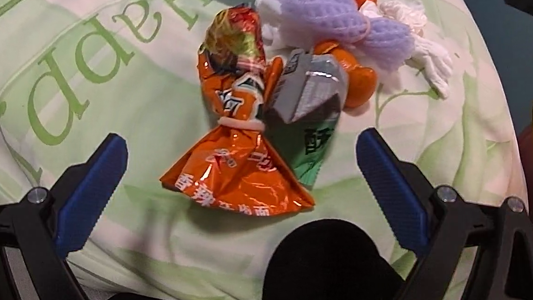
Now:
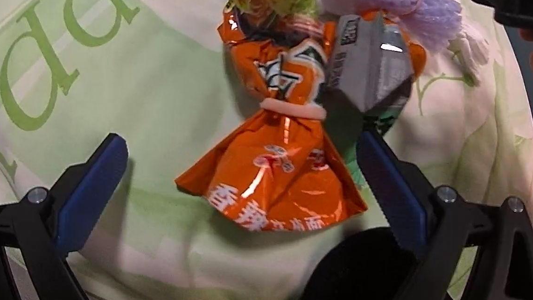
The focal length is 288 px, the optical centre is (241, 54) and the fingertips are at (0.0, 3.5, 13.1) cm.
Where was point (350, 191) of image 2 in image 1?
[297, 189]
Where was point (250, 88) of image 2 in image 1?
[213, 110]
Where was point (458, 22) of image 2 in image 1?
[408, 43]
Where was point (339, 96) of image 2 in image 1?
[274, 114]
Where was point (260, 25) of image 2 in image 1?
[223, 63]
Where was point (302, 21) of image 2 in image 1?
[243, 60]
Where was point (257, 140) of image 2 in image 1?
[214, 146]
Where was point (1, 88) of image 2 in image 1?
[29, 114]
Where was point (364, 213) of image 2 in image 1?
[312, 208]
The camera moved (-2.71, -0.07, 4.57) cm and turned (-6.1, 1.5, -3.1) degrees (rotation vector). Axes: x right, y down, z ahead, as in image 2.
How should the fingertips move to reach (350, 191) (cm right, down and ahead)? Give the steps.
Match in image 1: (297, 189)
Lens distortion: too large to triangulate
Depth ~ 11.9 cm
Right of the camera ~ 5.2 cm
Down from the camera ~ 6.5 cm
From the fingertips = (right, down, depth) - fingertips = (5.2, 6.5, 11.9) - (0.0, 3.5, 13.1) = (5.2, 3.0, -1.2) cm
Would closing now pinch that exact spot? no
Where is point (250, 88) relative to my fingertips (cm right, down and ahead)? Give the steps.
Match in image 1: (213, 110)
Lens distortion: small
Without the rotation = (213, 110) rotated by (6.1, -1.5, 3.1) degrees = (204, 77)
Shift in x = 204 - 250 = -46 px
Pixels from centre = 204 - 241 = -37 px
Depth = (focal length * move right - pixels from centre * move ahead) / shift = (288 * (-2.71) - (-37) * 4.57) / (-46) = (-780.48 - (-169.09)) / (-46) = -611.39 / (-46) = 13.3 cm
Right of the camera = (x - centre x) * depth / focal length = (250 - 241) * 13.3 / 288 = 0.4 cm
Down from the camera = (y - centre y) * depth / focal length = (88 - 54) * 13.3 / 288 = 1.6 cm
From the fingertips = (right, down, depth) - fingertips = (0.4, 1.6, 13.3) - (0.0, 3.5, 13.1) = (0.4, -1.9, 0.2) cm
Would closing now pinch that exact spot? maybe
